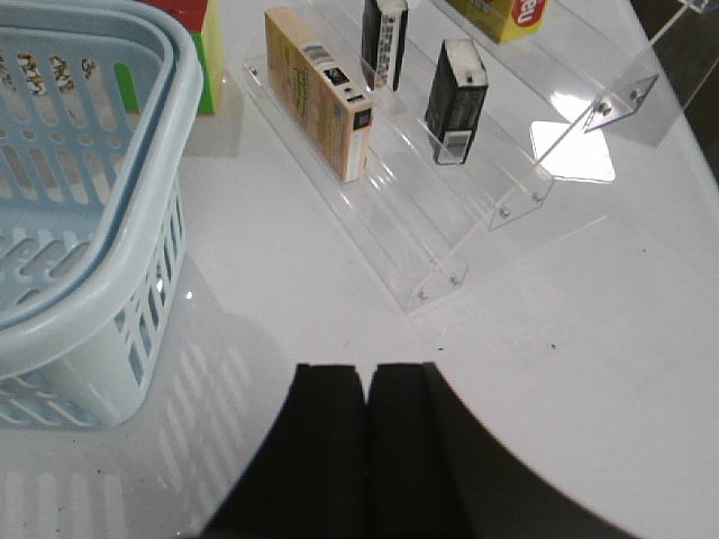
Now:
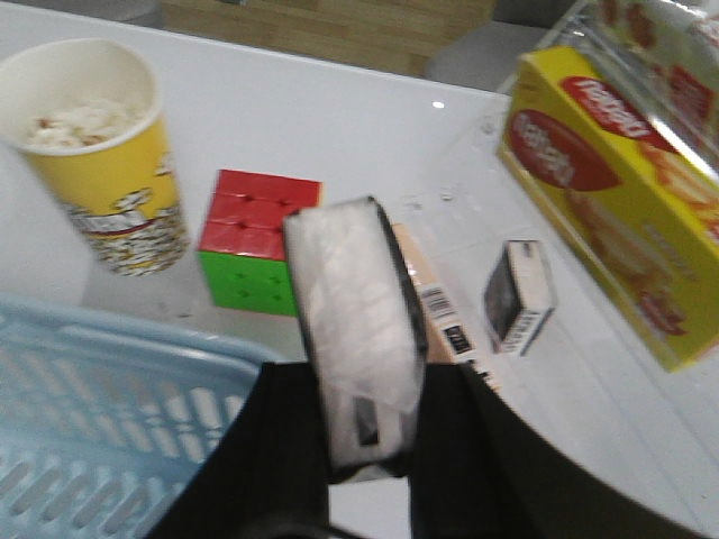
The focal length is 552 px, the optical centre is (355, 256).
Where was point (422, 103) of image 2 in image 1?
out of view
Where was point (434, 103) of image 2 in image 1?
out of view
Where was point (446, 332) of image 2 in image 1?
[325, 73]
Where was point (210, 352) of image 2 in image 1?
[88, 5]
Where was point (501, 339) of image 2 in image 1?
[374, 69]
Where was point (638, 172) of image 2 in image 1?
out of view
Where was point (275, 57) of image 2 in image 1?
out of view
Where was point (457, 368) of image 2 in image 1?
on the gripper
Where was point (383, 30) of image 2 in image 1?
out of view
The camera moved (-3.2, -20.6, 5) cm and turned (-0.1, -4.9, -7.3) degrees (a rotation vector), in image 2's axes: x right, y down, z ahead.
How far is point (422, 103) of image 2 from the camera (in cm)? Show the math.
In image 1: out of view, so can't triangulate
Estimated depth ~ 67.5 cm
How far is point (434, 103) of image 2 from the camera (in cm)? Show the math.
In image 1: out of view, so can't triangulate
Estimated depth ~ 67.7 cm
